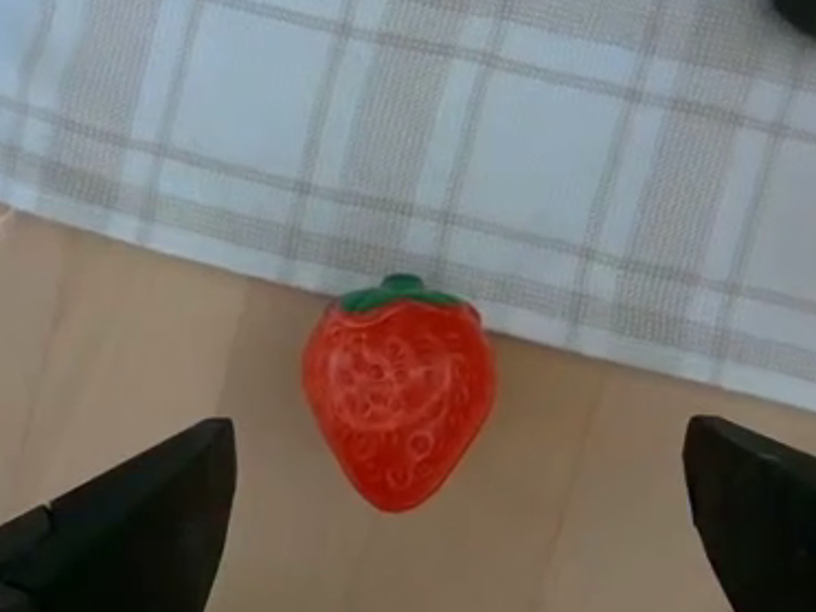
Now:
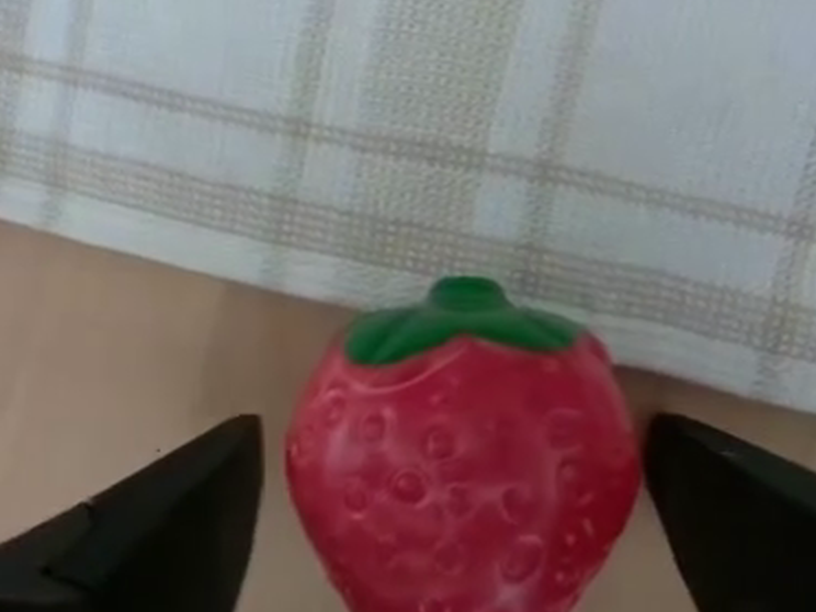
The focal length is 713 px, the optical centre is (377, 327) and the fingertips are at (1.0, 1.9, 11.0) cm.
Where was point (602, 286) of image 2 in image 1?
[478, 283]
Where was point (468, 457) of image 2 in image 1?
[406, 357]
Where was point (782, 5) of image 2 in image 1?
[574, 131]
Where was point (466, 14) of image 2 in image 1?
[404, 125]
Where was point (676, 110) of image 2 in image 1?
[519, 185]
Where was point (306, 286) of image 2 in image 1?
[304, 282]
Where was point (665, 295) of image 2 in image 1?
[514, 288]
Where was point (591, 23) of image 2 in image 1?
[473, 133]
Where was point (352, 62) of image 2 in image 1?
[336, 149]
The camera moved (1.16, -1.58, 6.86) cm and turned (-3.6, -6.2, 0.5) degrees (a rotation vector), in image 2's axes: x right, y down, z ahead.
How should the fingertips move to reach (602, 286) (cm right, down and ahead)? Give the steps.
In image 1: (478, 283)
Lens distortion: small
With the camera's turn undone = (478, 283) rotated by (3.6, 6.2, -0.5) degrees = (559, 235)
Parallax in y = 235 - 286 = -51 px
Pixels from centre = 235 - 327 = -92 px
Depth = (focal length * move down - pixels from centre * move ahead) / parallax = (713 * (-1.58) - (-92) * 6.86) / (-51) = (-1126.54 - (-631.12)) / (-51) = -495.42 / (-51) = 9.7 cm
Right of the camera = (x - centre x) * depth / focal length = (602 - 377) * 9.7 / 713 = 3.1 cm
Down from the camera = (y - centre y) * depth / focal length = (286 - 327) * 9.7 / 713 = -0.6 cm
Offset = (right, down, depth) - fingertips = (3.1, -0.6, 9.7) - (1.0, 1.9, 11.0) = (2.1, -2.5, -1.3) cm
Would closing now pinch that exact spot? no
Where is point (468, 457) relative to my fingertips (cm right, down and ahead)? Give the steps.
In image 1: (406, 357)
Lens distortion: small
With the camera's turn undone = (406, 357) rotated by (3.6, 6.2, -0.5) degrees = (484, 312)
Parallax in y = 312 - 457 = -145 px
Pixels from centre = 312 - 327 = -15 px
Depth = (focal length * move down - pixels from centre * move ahead) / parallax = (713 * (-1.58) - (-15) * 6.86) / (-145) = (-1126.54 - (-102.9)) / (-145) = -1023.64 / (-145) = 7.1 cm
Right of the camera = (x - centre x) * depth / focal length = (468 - 377) * 7.1 / 713 = 0.9 cm
Down from the camera = (y - centre y) * depth / focal length = (457 - 327) * 7.1 / 713 = 1.3 cm
Offset = (right, down, depth) - fingertips = (0.9, 1.3, 7.1) - (1.0, 1.9, 11.0) = (-0.1, -0.6, -3.9) cm
Would closing now pinch that exact spot? no
